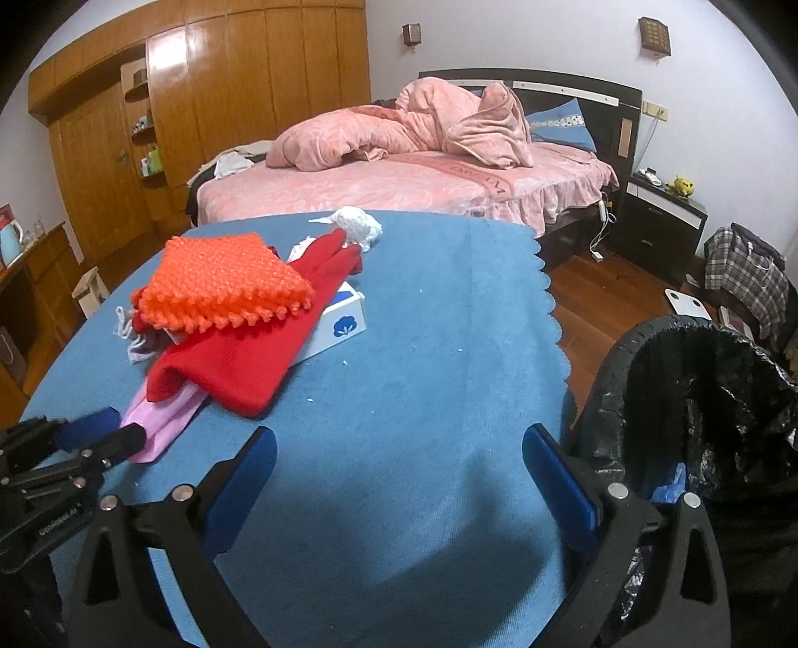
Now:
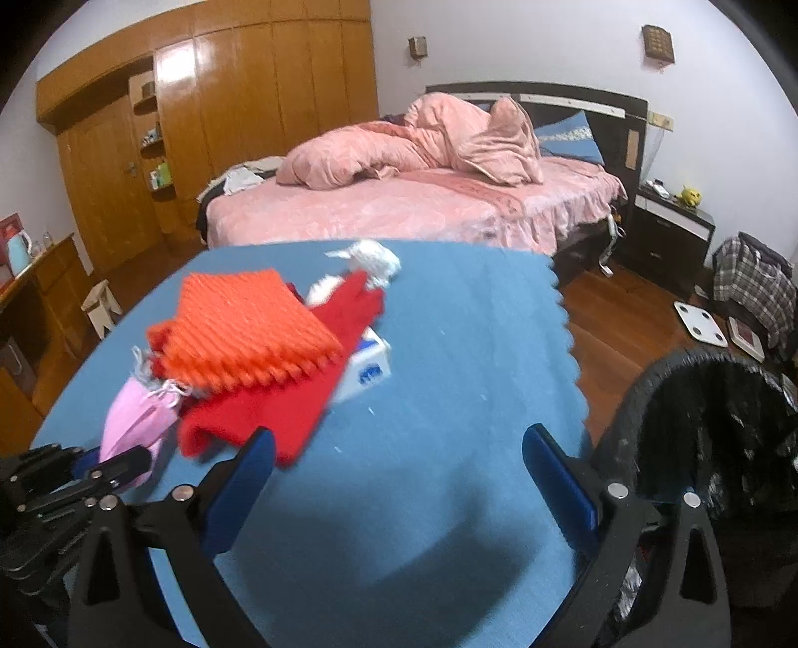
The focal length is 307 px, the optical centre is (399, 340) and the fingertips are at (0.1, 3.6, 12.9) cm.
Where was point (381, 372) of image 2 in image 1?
[357, 324]
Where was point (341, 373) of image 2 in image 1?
[315, 322]
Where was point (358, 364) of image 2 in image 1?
[332, 314]
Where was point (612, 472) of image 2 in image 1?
[596, 429]
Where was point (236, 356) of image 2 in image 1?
[211, 297]
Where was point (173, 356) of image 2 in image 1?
[150, 296]
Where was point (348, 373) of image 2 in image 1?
[322, 322]
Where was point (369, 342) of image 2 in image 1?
[345, 293]
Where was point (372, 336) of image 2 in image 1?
[348, 288]
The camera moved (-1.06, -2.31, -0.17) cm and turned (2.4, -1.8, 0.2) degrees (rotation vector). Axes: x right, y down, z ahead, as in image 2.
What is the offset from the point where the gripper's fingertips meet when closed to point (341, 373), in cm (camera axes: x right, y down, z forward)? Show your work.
Same point in image 1: (315, 322)
Lens distortion: small
Corrected for the turn = (315, 322) rotated by (-2.4, 1.8, -0.2) degrees = (325, 335)
Parallax in y = 335 - 373 = -38 px
Pixels from centre = 335 - 340 = -5 px
Depth = (focal length * move down - pixels from centre * move ahead) / parallax = (307 * (-2.31) - (-5) * (-0.17)) / (-38) = (-709.17 - 0.85) / (-38) = -710.02 / (-38) = 18.7 cm
Right of the camera = (x - centre x) * depth / focal length = (341 - 399) * 18.7 / 307 = -3.5 cm
Down from the camera = (y - centre y) * depth / focal length = (373 - 340) * 18.7 / 307 = 2.0 cm
Offset = (right, down, depth) - fingertips = (-3.5, 2.0, 18.7) - (0.1, 3.6, 12.9) = (-3.6, -1.6, 5.8) cm
If I closed now, would that point be between the fingertips? no
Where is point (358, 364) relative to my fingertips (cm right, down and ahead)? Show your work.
Same point in image 1: (332, 314)
Lens distortion: small
Corrected for the turn = (332, 314) rotated by (-2.4, 1.8, -0.2) degrees = (342, 327)
Parallax in y = 327 - 364 = -37 px
Pixels from centre = 327 - 340 = -13 px
Depth = (focal length * move down - pixels from centre * move ahead) / parallax = (307 * (-2.31) - (-13) * (-0.17)) / (-37) = (-709.17 - 2.21) / (-37) = -711.38 / (-37) = 19.2 cm
Right of the camera = (x - centre x) * depth / focal length = (358 - 399) * 19.2 / 307 = -2.6 cm
Down from the camera = (y - centre y) * depth / focal length = (364 - 340) * 19.2 / 307 = 1.5 cm
Offset = (right, down, depth) - fingertips = (-2.6, 1.5, 19.2) - (0.1, 3.6, 12.9) = (-2.7, -2.1, 6.3) cm
If I closed now, would that point be between the fingertips? no
